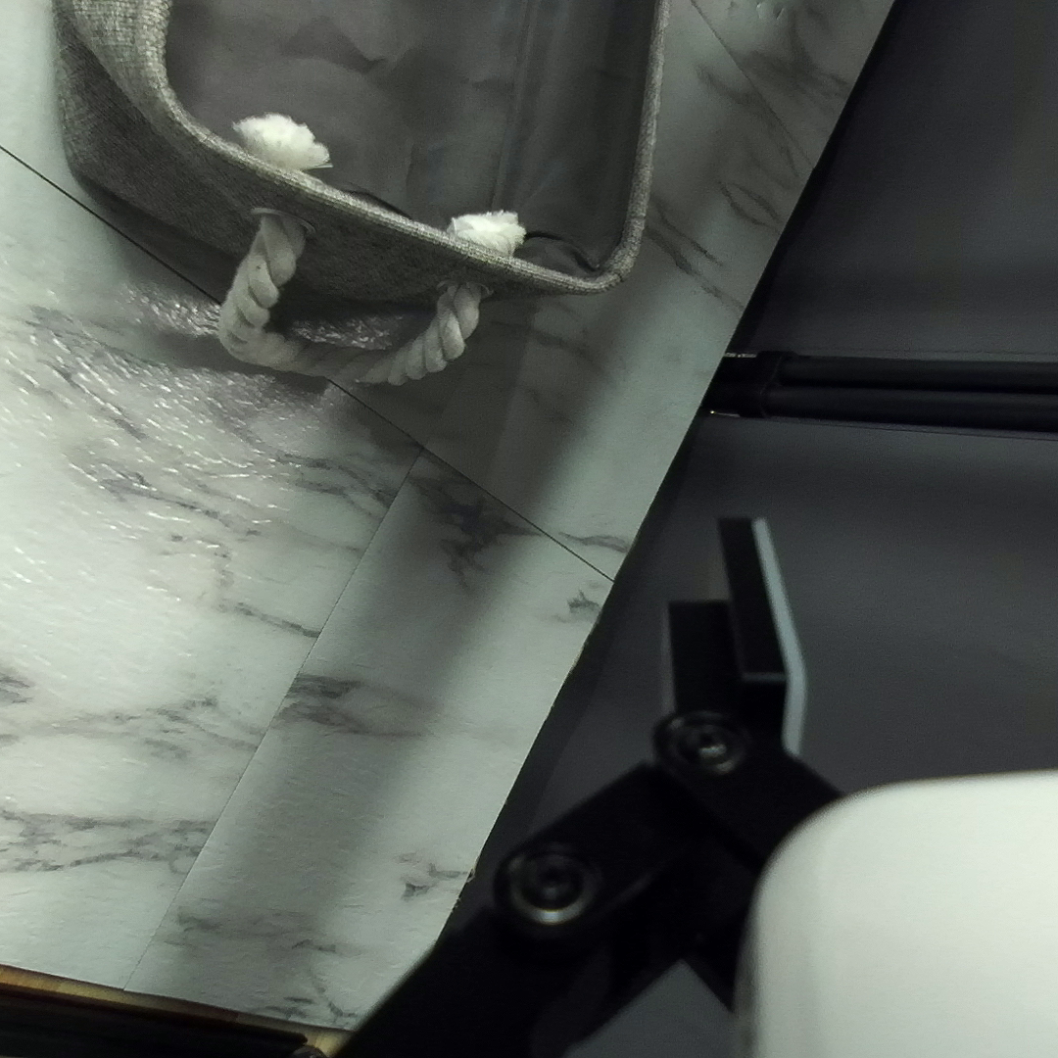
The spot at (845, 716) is six inches above the tabletop.
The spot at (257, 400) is zero inches above the tabletop.
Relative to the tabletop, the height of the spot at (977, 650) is eight inches.
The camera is eighteen inches above the tabletop.
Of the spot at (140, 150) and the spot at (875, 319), the spot at (875, 319) is higher.
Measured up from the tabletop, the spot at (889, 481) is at five inches.
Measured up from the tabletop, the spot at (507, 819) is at zero inches.
